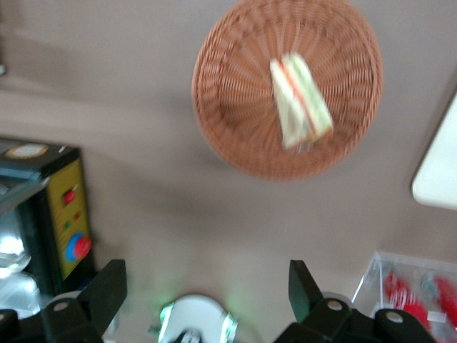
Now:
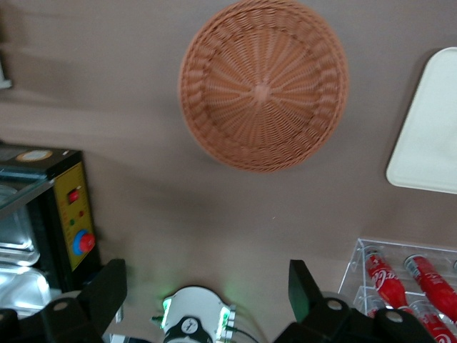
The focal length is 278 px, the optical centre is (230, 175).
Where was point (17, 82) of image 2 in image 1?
[11, 68]
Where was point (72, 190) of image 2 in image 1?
[68, 190]
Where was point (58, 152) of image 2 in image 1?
[53, 149]
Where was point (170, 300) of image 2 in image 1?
[169, 310]
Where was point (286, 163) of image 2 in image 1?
[306, 171]
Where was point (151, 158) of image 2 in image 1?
[157, 158]
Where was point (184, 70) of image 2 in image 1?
[200, 63]
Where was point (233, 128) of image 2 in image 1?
[248, 130]
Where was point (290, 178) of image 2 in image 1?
[307, 187]
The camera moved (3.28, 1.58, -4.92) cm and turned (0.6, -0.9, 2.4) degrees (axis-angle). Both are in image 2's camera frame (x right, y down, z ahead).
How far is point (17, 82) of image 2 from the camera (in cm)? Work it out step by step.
Same point in image 1: (11, 68)
Lens distortion: small
Corrected for the turn = (11, 68) rotated by (-0.6, 0.9, -2.4) degrees = (15, 82)
Disparity in x = 15 - 17 = -2 px, too small to triangulate
Depth: about 55.6 cm
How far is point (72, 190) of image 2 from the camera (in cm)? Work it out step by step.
Same point in image 1: (68, 190)
Lens distortion: small
Corrected for the turn = (68, 190) rotated by (-0.6, 0.9, -2.4) degrees = (74, 199)
Disparity in y = 199 - 190 = 9 px, too small to triangulate
Depth: about 57.3 cm
